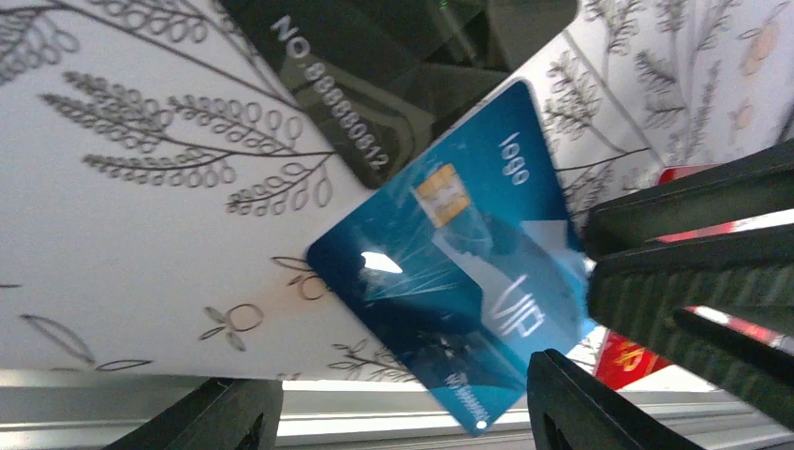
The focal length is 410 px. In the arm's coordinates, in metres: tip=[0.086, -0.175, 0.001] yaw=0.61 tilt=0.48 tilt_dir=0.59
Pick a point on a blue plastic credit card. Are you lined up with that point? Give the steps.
Blue plastic credit card: at (450, 262)
Going straight down, the gripper lands at: (406, 370)
Offset right in the image: about 0.010 m
Offset up in the image: about 0.027 m
Image right, in the arm's axes = (cos(yaw), sin(yaw)) = (cos(0.61), sin(0.61)) = (0.820, 0.573)
Image up, in the arm's axes = (-sin(yaw), cos(yaw)) = (-0.573, 0.820)
Move = offset right * image right + offset up * image up = 0.010 * (0.820, 0.573) + 0.027 * (-0.573, 0.820) = (-0.007, 0.028) m
Target = tip + move = (0.086, -0.175) + (-0.007, 0.028) = (0.079, -0.147) m
Distance to move = sqrt((-0.007)^2 + 0.028^2) = 0.029 m
Lined up (within 0.02 m)? 0.029 >= 0.02, so no
